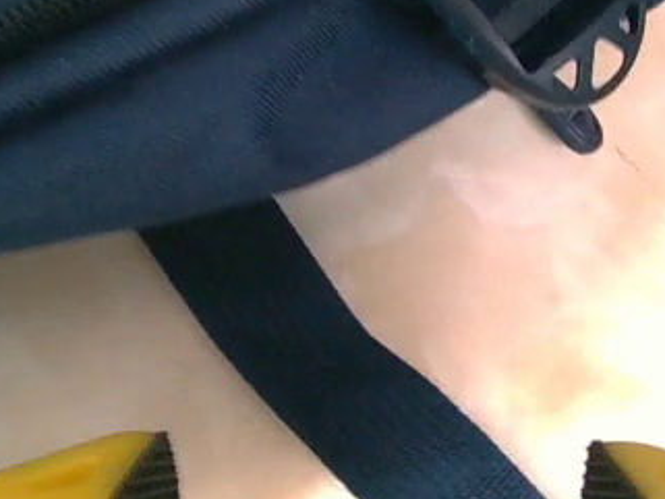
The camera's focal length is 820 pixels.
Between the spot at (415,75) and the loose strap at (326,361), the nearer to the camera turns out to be the spot at (415,75).
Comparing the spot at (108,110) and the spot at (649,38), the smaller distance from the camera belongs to the spot at (108,110).
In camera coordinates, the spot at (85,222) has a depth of 11 centimeters.
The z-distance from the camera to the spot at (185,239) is 15 centimeters.
